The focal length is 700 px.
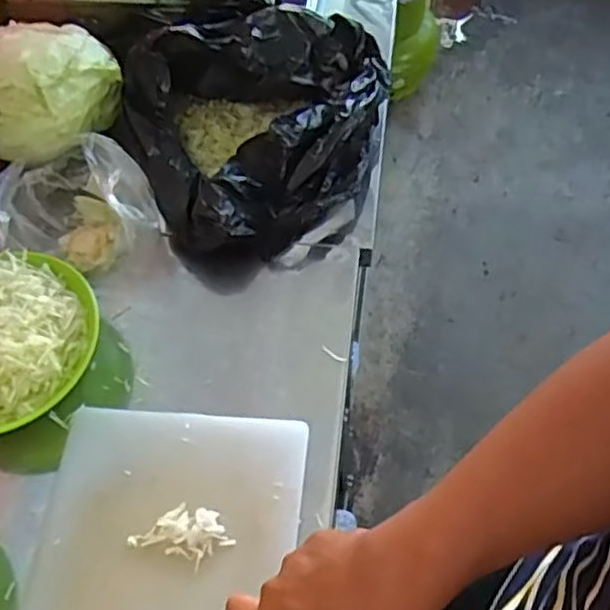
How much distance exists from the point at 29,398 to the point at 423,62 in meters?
1.347

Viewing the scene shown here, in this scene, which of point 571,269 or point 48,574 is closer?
point 48,574

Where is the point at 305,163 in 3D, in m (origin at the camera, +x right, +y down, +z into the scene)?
(0.001, -0.140, 0.691)

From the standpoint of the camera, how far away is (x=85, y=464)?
23.61 inches

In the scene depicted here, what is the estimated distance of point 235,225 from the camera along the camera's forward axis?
674mm

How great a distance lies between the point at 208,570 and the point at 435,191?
1.254m

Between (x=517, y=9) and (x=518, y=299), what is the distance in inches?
34.73

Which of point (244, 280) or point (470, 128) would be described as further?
point (470, 128)

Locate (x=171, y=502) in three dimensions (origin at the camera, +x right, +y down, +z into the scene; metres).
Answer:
(-0.108, 0.160, 0.575)

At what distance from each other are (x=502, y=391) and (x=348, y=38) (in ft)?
2.925

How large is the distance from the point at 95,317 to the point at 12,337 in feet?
0.225

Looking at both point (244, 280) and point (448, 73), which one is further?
point (448, 73)

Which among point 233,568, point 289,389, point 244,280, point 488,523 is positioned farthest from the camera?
point 244,280

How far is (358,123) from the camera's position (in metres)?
0.701

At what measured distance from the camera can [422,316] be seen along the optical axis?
150.5 cm

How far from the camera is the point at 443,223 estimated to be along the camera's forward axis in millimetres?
1611

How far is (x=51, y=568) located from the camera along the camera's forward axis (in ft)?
1.845

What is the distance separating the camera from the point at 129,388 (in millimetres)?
636

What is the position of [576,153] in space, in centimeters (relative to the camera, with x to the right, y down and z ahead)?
(65.6, -36.6, 168.3)

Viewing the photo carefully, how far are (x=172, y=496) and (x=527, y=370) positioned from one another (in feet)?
3.351

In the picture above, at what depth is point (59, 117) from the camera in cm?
69.3

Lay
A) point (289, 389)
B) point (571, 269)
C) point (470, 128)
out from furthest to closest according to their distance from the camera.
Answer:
point (470, 128), point (571, 269), point (289, 389)

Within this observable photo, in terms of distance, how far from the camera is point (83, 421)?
2.030 feet
